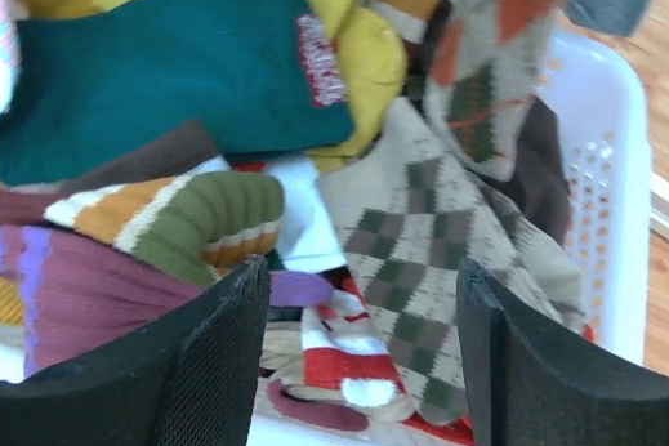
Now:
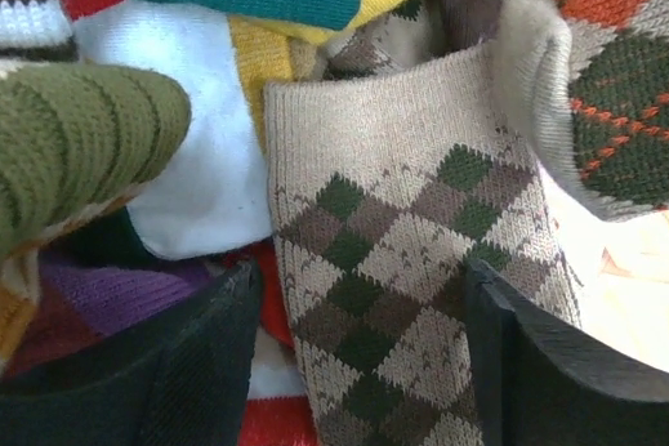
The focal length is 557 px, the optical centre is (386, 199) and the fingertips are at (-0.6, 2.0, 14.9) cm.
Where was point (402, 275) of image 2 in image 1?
[414, 252]
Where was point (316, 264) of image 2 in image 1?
[366, 260]
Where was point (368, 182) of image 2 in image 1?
[386, 206]
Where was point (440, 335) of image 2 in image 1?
[441, 281]
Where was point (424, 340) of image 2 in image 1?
[432, 286]
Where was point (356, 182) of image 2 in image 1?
[379, 209]
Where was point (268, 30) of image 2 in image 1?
[327, 157]
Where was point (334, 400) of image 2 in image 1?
[389, 333]
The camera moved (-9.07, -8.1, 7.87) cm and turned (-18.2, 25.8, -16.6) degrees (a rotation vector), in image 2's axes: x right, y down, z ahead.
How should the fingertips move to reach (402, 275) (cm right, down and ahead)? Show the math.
Same point in image 1: (414, 252)
Lens distortion: small
Without the rotation = (414, 252) rotated by (18.2, -25.8, 16.6) degrees = (159, 35)
Disparity in x = 159 - 402 = -243 px
Pixels from centre = 159 - 386 = -227 px
Depth = (focal length · move right - pixels from centre · move ahead) / disparity = (557 · (-9.07) - (-227) · 7.87) / (-243) = (-5051.99 - (-1786.49)) / (-243) = -3265.5 / (-243) = 13.4 cm
Right of the camera = (x - centre x) · depth / focal length = (402 - 386) · 13.4 / 557 = 0.4 cm
Down from the camera = (y - centre y) · depth / focal length = (275 - 199) · 13.4 / 557 = 1.8 cm
From the fingertips = (right, down, depth) - fingertips = (0.4, 1.8, 13.4) - (-0.6, 2.0, 14.9) = (1.0, -0.2, -1.5) cm
Between the fingers? maybe
